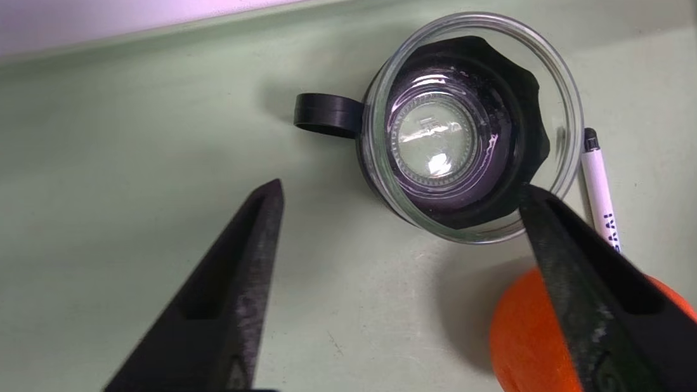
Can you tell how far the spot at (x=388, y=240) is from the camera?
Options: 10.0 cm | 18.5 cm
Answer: 18.5 cm
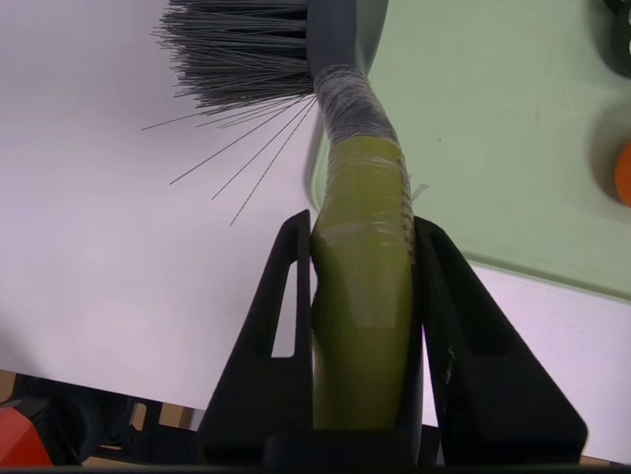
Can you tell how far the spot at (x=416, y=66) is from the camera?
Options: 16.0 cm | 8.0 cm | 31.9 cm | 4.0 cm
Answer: 31.9 cm
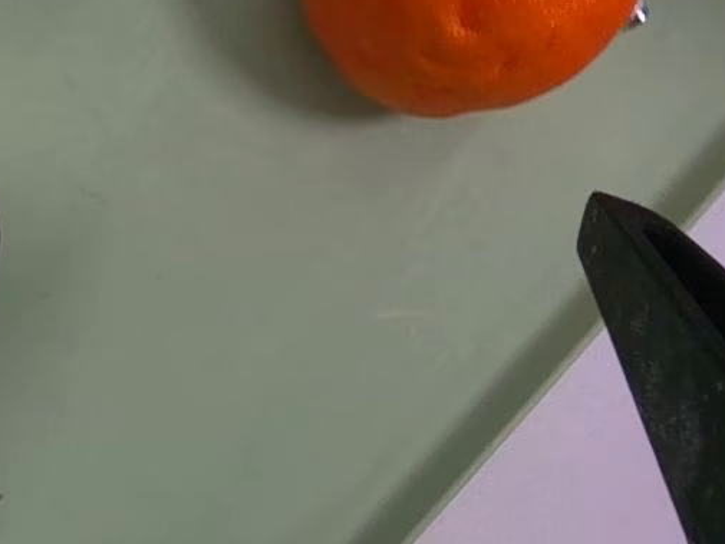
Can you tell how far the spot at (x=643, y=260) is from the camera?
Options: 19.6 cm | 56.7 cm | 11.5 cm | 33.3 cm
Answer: 11.5 cm
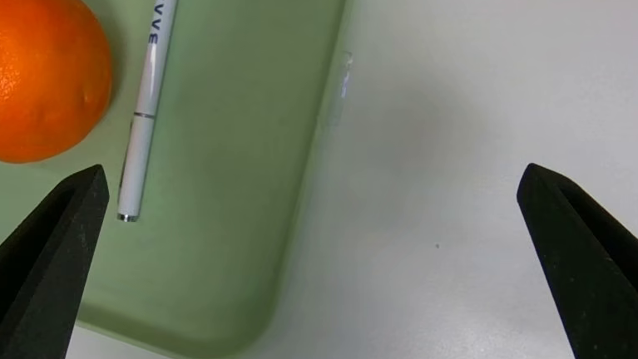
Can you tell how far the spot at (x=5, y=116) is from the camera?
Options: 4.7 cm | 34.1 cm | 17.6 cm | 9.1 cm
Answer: 17.6 cm
